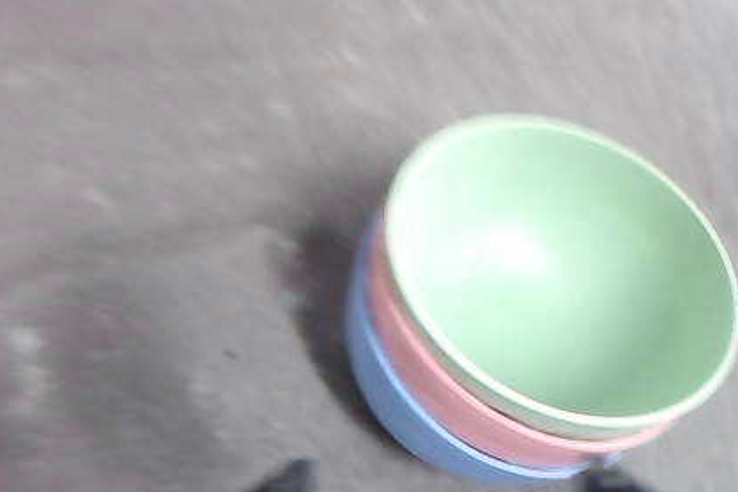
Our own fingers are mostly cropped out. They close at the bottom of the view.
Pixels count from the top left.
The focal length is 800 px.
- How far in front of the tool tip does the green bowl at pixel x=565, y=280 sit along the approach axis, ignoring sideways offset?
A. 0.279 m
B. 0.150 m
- A.
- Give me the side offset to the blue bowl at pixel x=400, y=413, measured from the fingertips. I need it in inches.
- 0.7 in to the left
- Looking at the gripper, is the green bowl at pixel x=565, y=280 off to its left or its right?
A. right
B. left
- A.
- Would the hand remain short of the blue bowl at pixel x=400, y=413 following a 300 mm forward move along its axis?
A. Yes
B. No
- B.
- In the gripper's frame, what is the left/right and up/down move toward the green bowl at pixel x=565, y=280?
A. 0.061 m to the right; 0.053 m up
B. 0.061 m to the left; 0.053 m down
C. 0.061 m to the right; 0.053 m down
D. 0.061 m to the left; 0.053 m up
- C.
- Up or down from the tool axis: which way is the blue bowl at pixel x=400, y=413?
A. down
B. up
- A.
